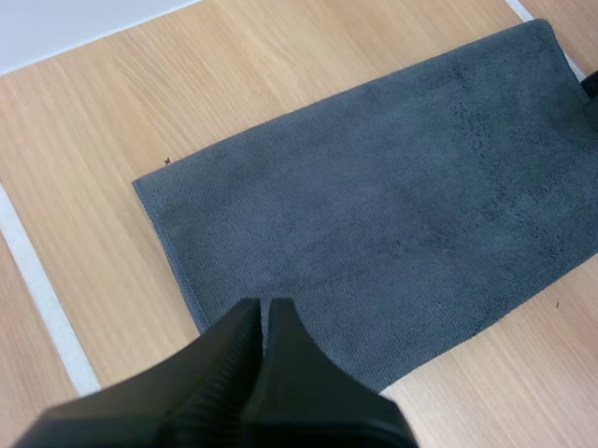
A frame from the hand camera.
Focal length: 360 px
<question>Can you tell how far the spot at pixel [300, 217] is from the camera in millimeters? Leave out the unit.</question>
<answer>248</answer>
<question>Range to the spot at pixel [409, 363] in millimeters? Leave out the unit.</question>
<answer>229</answer>
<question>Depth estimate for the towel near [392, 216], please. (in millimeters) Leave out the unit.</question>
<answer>253</answer>
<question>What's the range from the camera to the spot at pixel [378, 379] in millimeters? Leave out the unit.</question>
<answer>222</answer>
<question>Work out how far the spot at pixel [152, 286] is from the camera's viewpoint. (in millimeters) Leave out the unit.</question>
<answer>229</answer>
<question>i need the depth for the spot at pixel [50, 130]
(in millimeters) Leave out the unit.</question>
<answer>248</answer>
